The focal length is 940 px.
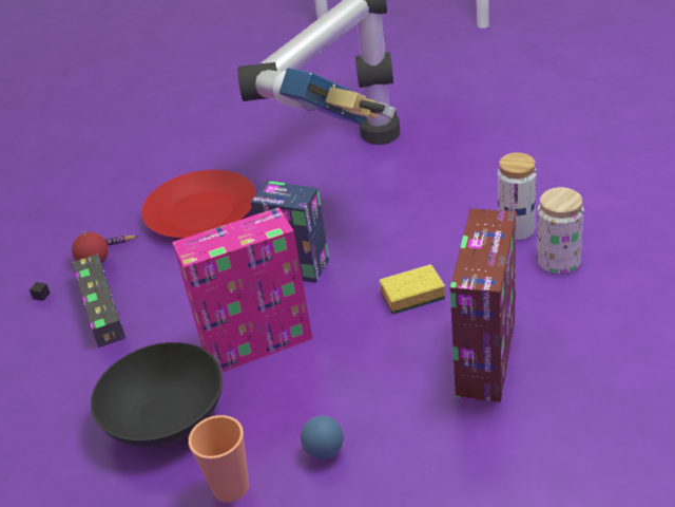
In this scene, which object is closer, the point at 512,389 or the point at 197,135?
the point at 512,389

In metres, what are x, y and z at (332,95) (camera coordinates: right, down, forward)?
(-0.007, -0.238, 1.428)

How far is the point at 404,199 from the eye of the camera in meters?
1.682

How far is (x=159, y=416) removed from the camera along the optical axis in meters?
1.336

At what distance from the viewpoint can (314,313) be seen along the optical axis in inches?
58.01

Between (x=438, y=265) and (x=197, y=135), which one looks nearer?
(x=438, y=265)

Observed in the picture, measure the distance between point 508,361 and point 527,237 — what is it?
0.282m

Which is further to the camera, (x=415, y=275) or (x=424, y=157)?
(x=424, y=157)

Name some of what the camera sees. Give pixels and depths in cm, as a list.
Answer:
- jar [518, 191]: 148.7 cm
- block [39, 290]: 156.1 cm
- ball [322, 437]: 121.2 cm

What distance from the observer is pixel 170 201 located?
5.725 feet

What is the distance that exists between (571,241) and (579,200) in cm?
6.5

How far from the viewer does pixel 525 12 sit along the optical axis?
7.249 ft

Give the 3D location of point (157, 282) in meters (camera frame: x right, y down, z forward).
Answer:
(-0.298, 0.048, 1.577)

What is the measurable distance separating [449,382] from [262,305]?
0.288 meters

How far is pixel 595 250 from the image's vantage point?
4.962 ft

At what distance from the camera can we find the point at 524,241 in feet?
5.090

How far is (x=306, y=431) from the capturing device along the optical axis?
1.224 m

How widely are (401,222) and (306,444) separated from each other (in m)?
0.529
